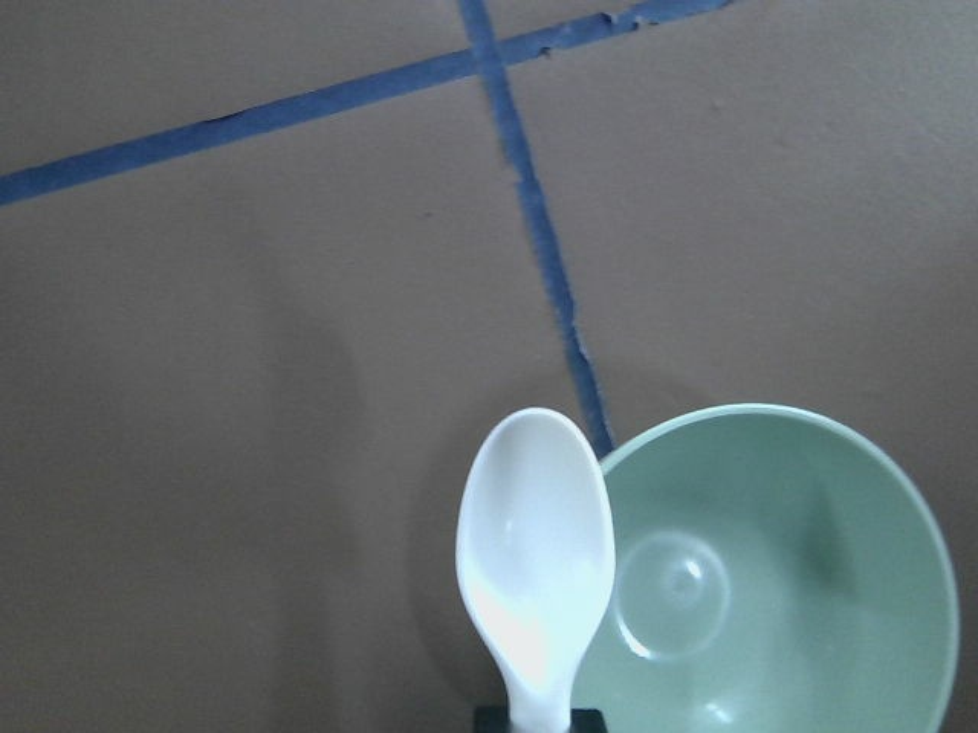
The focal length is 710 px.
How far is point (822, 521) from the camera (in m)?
0.241
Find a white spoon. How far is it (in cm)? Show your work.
Pixel: (535, 542)
Edge pixels: (457, 570), (613, 570)
Span in the image = 613 - 457 = 156 px
Physical span ≈ 3.5 cm
Distance from the camera = focal length × physical span / span in the image = 710 × 3.5 / 156 = 15.9 cm
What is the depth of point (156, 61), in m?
0.245
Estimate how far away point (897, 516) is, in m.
0.221
